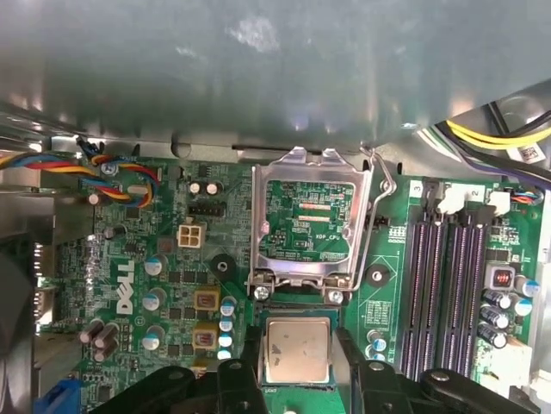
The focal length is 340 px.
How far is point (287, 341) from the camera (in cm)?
15.7
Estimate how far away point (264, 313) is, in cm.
16.0
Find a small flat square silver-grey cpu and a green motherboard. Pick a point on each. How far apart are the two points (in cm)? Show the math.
Small flat square silver-grey cpu: pixel (296, 348), depth: about 15.8 cm
Green motherboard: pixel (172, 259), depth: about 16.2 cm
Offset across the image: about 7.2 cm
Depth offset = 16.2 - 15.8 = 0.4 cm
Total distance = sqrt(offset across the image^2 + depth offset^2) = sqrt(7.2^2 + 0.4^2) = 7.2 cm
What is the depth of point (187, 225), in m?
0.149
